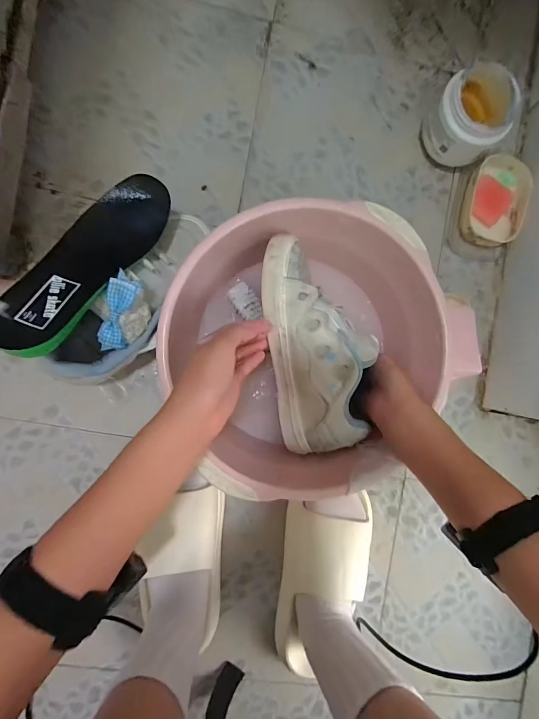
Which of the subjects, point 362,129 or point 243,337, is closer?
point 243,337

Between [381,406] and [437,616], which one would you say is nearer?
[381,406]

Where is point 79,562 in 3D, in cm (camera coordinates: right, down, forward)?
(-12.3, 13.1, 22.6)

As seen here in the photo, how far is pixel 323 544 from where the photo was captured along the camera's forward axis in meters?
0.419

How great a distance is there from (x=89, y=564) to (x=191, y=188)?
441mm

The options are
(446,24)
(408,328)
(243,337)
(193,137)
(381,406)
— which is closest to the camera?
(243,337)

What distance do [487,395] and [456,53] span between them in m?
0.511

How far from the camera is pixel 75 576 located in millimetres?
225

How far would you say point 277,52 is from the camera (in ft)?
1.607

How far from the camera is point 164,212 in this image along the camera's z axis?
0.389m

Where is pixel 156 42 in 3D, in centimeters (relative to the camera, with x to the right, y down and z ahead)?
(-15.4, -43.2, 47.7)

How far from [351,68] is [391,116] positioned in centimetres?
8.9

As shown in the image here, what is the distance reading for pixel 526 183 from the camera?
1.634 ft

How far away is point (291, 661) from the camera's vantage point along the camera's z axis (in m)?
0.447

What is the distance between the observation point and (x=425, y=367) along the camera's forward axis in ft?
1.311

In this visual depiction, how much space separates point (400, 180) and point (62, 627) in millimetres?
614

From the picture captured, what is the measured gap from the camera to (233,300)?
44.4cm

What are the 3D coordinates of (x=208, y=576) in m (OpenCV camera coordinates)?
(-0.073, 0.261, 0.421)

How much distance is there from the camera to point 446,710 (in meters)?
0.516

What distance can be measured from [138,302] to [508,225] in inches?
20.40

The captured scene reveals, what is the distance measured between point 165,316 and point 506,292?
1.551 feet

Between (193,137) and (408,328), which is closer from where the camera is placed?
(408,328)

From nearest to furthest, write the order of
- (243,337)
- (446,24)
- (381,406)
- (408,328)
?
1. (243,337)
2. (381,406)
3. (408,328)
4. (446,24)
